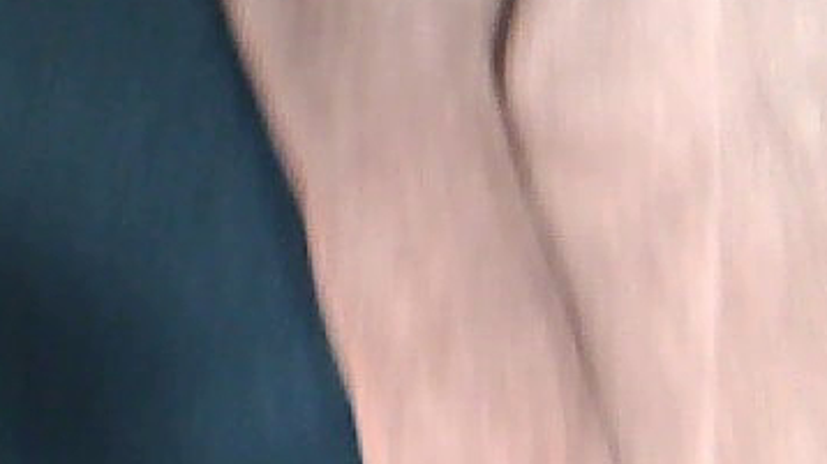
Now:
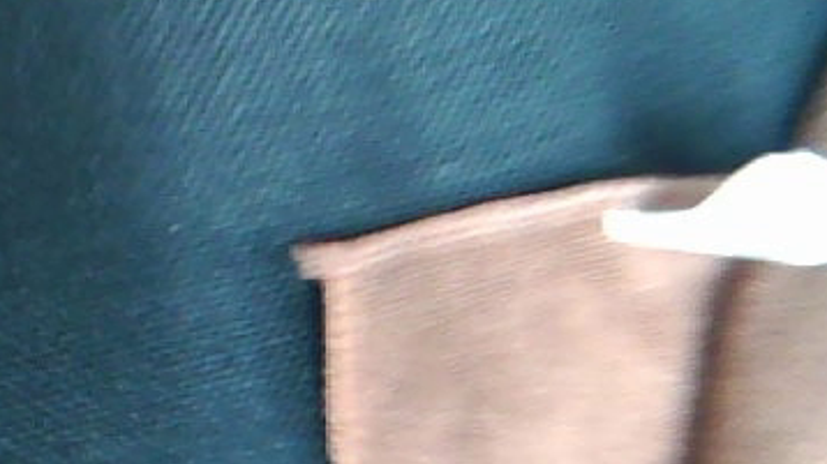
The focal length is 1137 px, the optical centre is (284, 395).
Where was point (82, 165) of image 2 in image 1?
out of view
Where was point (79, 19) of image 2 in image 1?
out of view
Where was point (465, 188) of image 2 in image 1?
out of view
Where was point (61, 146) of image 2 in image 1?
out of view
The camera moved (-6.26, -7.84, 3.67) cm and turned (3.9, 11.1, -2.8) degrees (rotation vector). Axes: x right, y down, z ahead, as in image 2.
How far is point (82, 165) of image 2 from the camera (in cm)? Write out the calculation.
Same point in image 1: out of view, so can't triangulate
Estimated depth ≈ 15.5 cm
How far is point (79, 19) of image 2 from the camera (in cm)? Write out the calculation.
Same point in image 1: out of view, so can't triangulate
Estimated depth ≈ 15.3 cm
